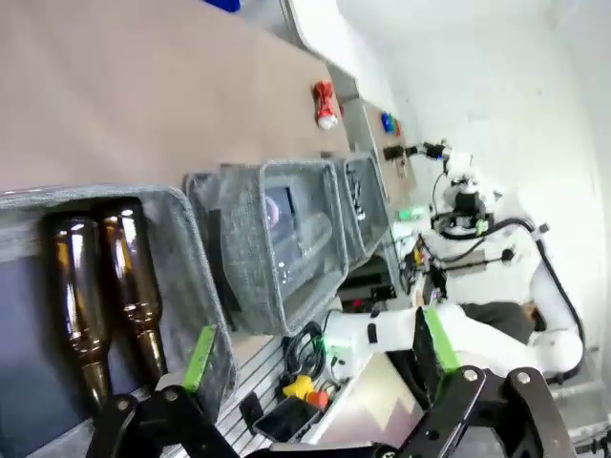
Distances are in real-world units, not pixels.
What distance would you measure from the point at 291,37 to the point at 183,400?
3.584ft

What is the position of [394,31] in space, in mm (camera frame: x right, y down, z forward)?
(914, -2084, 3058)

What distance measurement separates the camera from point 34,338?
218 mm

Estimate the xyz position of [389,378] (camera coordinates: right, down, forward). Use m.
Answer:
(0.292, 0.505, 1.120)

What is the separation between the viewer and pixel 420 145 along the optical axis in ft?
7.897

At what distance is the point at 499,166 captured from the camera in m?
3.083

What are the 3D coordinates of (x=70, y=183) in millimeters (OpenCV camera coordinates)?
(-228, -49, 280)

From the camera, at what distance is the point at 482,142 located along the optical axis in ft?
10.214

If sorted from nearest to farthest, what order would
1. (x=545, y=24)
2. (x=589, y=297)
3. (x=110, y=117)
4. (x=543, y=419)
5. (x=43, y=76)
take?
(x=543, y=419) → (x=43, y=76) → (x=110, y=117) → (x=545, y=24) → (x=589, y=297)

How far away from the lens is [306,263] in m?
0.648

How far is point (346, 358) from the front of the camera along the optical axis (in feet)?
3.043

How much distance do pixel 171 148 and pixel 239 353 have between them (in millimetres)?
289

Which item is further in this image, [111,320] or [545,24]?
[545,24]

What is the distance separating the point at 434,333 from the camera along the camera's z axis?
0.116 metres

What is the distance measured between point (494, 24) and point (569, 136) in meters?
1.353

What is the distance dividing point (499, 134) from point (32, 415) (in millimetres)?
3727

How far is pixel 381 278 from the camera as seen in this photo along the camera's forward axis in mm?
2247

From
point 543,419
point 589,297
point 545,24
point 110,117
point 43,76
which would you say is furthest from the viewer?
point 589,297

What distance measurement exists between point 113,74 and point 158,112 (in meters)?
0.080

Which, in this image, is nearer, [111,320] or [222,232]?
[111,320]

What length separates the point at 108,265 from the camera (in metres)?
0.274

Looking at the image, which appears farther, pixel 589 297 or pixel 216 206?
pixel 589 297

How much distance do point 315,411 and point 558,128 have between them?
11.484ft
